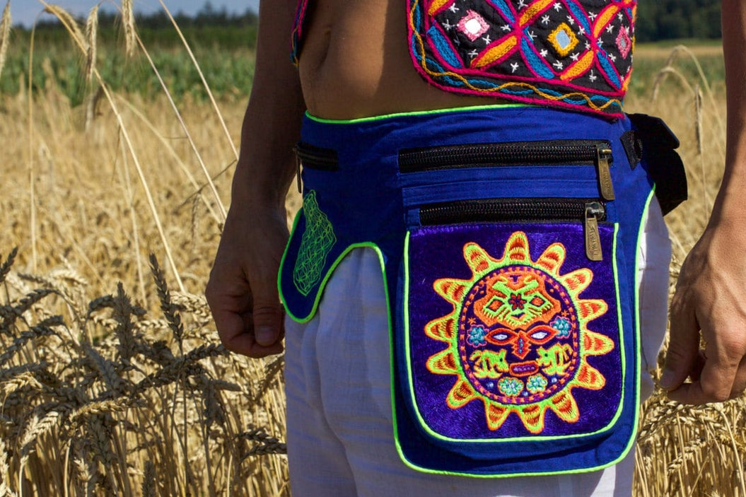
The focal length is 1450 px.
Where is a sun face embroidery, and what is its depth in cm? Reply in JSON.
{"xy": [519, 334], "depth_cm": 118.4}
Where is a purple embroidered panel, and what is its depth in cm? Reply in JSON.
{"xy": [512, 332], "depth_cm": 118.4}
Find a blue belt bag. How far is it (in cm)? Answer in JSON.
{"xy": [491, 274], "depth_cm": 118.1}
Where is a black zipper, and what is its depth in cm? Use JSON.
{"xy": [514, 158], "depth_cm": 117.8}
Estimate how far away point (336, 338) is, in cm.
123.8
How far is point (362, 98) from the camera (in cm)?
122.5
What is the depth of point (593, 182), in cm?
120.3
